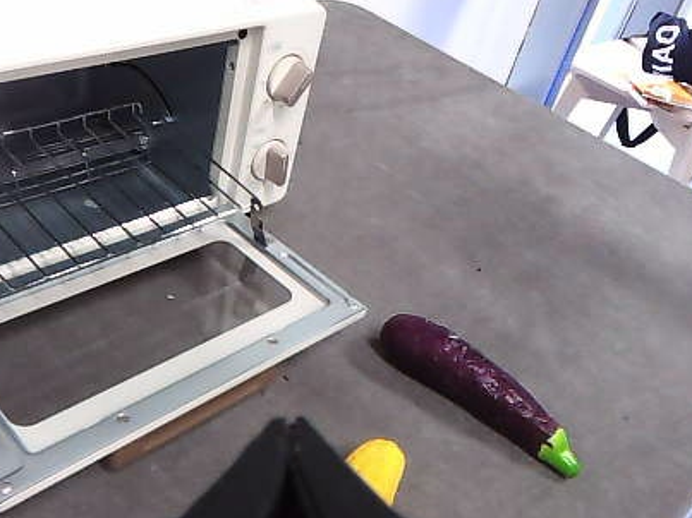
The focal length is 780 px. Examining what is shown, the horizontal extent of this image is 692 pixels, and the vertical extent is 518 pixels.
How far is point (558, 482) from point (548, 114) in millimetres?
604

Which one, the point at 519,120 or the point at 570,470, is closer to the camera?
the point at 570,470

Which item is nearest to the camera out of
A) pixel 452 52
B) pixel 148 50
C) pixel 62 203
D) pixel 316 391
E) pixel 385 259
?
pixel 148 50

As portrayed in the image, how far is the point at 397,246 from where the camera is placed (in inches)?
28.83

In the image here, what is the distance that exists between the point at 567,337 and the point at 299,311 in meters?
0.259

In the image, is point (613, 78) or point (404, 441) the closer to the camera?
point (404, 441)

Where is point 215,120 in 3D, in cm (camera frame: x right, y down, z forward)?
(-10.3, -10.9, 61.3)

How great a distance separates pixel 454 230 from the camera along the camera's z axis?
775mm

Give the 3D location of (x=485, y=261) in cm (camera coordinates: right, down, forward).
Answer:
(13.0, 0.3, 74.4)

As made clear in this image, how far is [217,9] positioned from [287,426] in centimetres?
46.3

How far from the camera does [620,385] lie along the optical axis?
65.2cm

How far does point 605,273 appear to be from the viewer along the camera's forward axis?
2.543ft

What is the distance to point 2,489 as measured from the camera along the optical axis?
391 millimetres

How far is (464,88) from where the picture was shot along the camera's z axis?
104.5 centimetres

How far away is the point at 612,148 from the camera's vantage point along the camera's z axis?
3.275ft

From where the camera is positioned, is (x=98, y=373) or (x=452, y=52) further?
(x=452, y=52)

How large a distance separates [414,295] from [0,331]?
1.105ft

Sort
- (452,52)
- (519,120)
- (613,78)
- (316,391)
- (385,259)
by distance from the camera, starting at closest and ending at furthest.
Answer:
1. (316,391)
2. (385,259)
3. (519,120)
4. (452,52)
5. (613,78)

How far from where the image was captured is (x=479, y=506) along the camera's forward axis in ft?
1.708

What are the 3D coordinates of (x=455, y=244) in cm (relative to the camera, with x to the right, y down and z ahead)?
(10.5, -1.4, 75.7)

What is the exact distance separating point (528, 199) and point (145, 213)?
0.423 m

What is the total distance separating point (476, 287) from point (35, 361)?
15.12 inches

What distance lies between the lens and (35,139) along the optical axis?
0.659 meters
